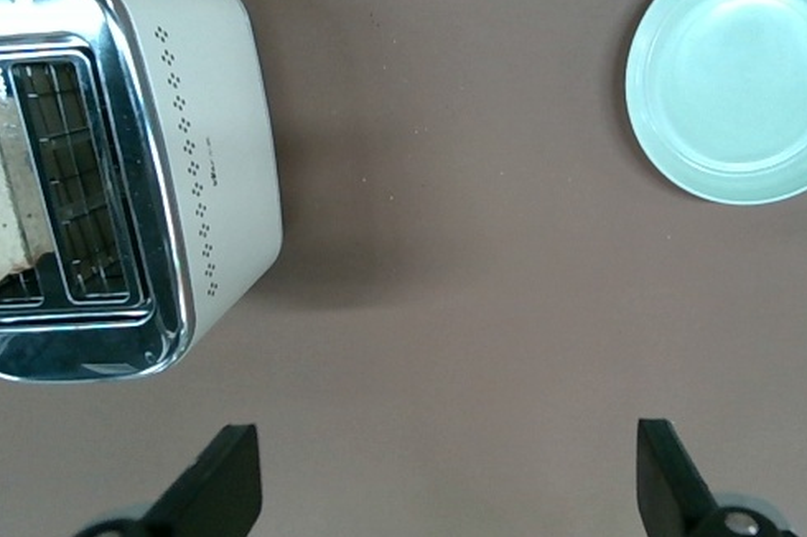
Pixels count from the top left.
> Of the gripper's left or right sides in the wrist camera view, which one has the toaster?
left
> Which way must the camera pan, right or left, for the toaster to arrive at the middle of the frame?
left
